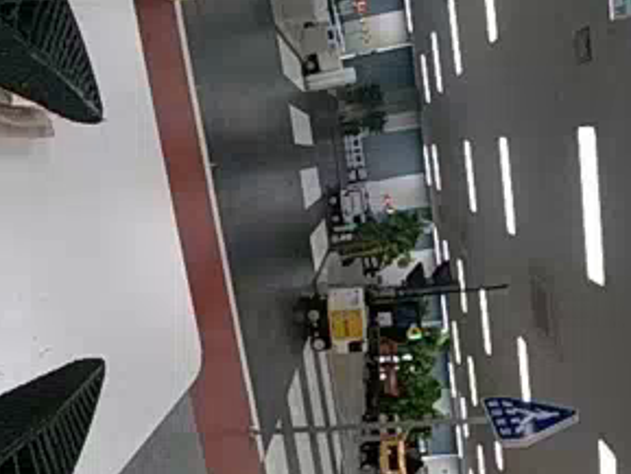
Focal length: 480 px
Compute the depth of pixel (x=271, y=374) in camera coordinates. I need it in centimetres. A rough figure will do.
403
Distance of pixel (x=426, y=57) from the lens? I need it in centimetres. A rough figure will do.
1068
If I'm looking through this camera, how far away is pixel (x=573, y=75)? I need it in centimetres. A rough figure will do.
395
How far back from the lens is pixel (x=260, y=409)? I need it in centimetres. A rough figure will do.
362
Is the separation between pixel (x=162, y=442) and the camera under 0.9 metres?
no
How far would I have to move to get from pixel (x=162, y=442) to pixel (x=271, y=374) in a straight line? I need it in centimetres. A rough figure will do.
199
